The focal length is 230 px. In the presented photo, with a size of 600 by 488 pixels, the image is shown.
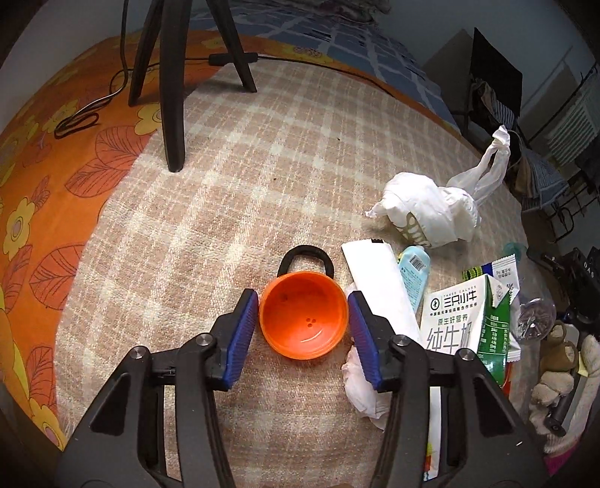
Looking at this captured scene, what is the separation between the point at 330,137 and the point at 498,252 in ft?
0.955

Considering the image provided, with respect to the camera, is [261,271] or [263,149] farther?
[263,149]

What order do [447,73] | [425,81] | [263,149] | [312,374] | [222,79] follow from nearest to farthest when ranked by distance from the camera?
[312,374], [263,149], [222,79], [425,81], [447,73]

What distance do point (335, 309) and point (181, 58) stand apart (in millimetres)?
188

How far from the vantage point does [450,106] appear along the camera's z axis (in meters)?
1.301

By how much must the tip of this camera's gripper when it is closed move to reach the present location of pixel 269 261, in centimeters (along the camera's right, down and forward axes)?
(-1.9, -1.9, 1.6)

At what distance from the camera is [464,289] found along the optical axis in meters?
0.126

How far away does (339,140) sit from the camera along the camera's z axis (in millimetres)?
218

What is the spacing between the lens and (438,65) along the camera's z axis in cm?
107.1

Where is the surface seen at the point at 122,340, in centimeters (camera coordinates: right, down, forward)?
(-10.7, 6.2, 9.8)

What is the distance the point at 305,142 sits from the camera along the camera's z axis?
202 millimetres

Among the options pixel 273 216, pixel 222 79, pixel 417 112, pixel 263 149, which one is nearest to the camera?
pixel 273 216

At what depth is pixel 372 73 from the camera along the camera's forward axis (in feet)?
1.428

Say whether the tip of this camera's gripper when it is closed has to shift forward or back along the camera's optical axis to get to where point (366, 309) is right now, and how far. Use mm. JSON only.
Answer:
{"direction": "back", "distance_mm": 30}

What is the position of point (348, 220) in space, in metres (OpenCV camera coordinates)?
(0.038, -0.013, 0.178)

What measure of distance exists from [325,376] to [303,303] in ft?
0.173

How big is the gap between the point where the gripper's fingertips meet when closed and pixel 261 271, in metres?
0.030

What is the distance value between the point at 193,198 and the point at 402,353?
153 millimetres

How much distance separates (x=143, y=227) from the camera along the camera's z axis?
5.13 inches

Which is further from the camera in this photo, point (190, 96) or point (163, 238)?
point (190, 96)

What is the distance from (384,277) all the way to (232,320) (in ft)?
0.310

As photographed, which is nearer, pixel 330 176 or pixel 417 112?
pixel 330 176

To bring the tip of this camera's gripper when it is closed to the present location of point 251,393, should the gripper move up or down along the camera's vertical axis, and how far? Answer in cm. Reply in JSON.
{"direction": "down", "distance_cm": 5.5}

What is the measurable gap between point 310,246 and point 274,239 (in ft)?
0.079

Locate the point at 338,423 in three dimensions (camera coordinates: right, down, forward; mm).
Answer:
(25, 121, 112)

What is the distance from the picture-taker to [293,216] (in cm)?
16.5

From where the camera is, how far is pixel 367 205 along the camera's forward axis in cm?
19.1
